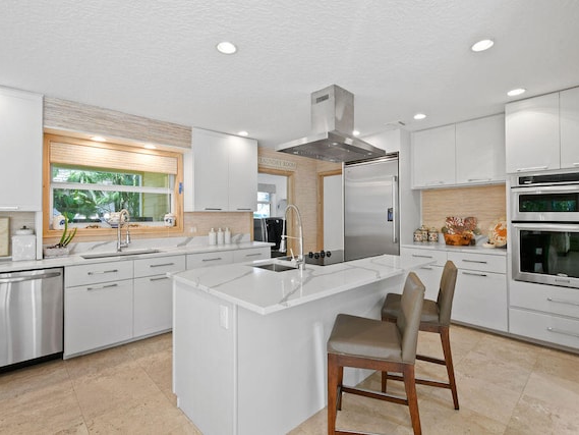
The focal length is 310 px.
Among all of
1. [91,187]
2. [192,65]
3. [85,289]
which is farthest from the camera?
[91,187]

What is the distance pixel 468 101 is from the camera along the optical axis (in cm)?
308

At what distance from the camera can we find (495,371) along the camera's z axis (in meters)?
2.50

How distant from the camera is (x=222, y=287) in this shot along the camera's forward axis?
1.65m

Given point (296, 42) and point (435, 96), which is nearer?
point (296, 42)

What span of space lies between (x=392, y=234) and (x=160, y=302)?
2.97 metres

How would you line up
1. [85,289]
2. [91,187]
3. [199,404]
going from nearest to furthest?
[199,404] < [85,289] < [91,187]

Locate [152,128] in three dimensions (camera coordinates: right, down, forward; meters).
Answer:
(-1.61, -1.04, 3.60)

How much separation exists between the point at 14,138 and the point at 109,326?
191 centimetres

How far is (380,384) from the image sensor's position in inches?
90.8

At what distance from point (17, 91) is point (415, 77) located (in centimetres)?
349

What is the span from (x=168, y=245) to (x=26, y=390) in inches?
76.4

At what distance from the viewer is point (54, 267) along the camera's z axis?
2.68 m

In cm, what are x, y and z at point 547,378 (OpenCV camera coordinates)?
(202, 126, 238)

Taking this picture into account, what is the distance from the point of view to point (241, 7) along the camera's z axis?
170cm

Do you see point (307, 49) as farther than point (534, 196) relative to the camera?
No

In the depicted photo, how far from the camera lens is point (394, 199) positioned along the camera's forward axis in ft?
13.4

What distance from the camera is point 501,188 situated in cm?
368

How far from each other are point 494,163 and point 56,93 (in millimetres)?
4559

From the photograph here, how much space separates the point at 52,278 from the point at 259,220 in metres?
3.26

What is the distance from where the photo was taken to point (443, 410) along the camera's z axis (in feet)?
6.58

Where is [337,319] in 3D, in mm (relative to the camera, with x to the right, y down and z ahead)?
(298, 635, 1906)

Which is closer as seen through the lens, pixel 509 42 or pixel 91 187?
pixel 509 42
